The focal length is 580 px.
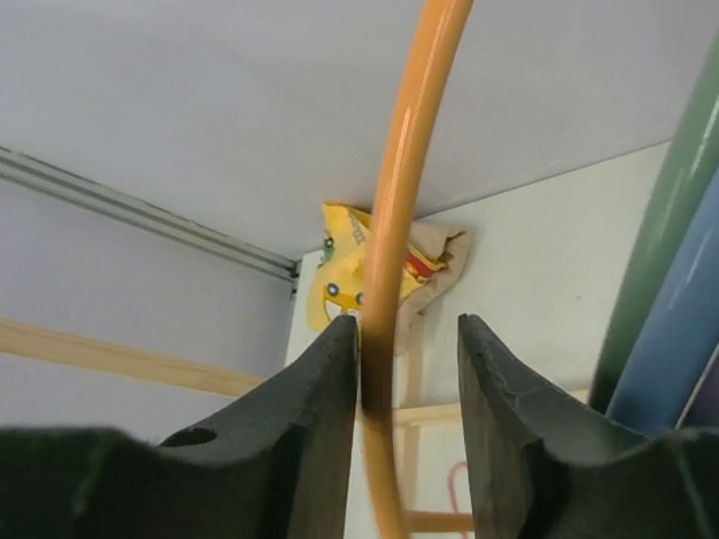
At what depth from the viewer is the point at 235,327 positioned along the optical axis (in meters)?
1.005

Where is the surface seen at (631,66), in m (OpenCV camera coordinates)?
(0.241, -0.180, 0.488)

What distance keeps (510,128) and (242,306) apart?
0.592 metres

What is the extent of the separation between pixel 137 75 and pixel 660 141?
1.799 ft

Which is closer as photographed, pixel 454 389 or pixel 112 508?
pixel 112 508

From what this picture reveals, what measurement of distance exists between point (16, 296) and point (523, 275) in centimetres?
65.7

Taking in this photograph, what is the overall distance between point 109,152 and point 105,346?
1.257 ft

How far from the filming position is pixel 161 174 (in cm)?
82.3

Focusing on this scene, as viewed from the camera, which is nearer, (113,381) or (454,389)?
(454,389)

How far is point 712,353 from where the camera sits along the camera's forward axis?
0.094 m

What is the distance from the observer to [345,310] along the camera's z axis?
0.764 meters

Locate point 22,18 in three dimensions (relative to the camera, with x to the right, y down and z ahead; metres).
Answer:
(-0.313, -0.235, 0.564)

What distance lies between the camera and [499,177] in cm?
69.6

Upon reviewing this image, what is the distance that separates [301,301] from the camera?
0.995 meters

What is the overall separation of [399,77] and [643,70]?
0.223 m

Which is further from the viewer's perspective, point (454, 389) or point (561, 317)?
point (454, 389)

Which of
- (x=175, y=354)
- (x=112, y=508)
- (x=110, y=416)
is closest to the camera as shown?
(x=112, y=508)

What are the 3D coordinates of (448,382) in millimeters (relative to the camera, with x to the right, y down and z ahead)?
(108, 135, 689)

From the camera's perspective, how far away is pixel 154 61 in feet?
1.940

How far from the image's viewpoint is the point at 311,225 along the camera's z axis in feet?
2.995

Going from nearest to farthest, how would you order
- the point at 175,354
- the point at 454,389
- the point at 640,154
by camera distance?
the point at 640,154 < the point at 454,389 < the point at 175,354

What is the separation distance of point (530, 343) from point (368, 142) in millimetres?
293

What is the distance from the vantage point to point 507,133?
1.996 ft
